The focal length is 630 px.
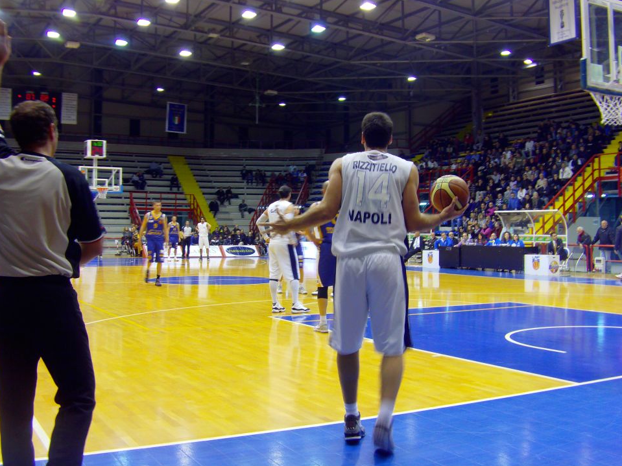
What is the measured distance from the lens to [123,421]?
14.1ft

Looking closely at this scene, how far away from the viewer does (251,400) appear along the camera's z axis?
4.84m

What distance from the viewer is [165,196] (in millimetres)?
35999

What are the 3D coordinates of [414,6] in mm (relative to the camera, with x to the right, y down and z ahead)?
(3961, -8664, 24231)

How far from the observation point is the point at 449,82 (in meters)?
34.2

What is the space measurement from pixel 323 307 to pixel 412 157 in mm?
30329

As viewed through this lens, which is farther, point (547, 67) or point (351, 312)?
point (547, 67)

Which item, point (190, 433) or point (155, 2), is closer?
point (190, 433)

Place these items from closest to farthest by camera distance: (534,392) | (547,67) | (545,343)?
(534,392), (545,343), (547,67)

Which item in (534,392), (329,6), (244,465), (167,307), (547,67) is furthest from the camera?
(547,67)

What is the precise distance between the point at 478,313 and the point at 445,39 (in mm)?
21276

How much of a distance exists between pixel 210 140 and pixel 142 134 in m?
4.36

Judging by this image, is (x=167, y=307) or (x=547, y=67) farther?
(x=547, y=67)

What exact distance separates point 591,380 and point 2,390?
472cm

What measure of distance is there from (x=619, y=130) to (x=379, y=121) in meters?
27.4

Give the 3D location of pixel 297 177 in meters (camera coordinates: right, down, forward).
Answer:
(-0.82, -3.35, 38.14)

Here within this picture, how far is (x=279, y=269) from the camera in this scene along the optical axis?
9.81m

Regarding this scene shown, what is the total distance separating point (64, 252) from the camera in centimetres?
269

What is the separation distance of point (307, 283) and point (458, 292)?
12.7ft

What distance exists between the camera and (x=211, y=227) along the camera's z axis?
35.2m

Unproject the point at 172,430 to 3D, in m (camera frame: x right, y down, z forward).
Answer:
(-0.89, 1.28, 4.10)

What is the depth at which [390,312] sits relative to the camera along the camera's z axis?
11.9ft

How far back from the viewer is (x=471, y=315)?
9660mm
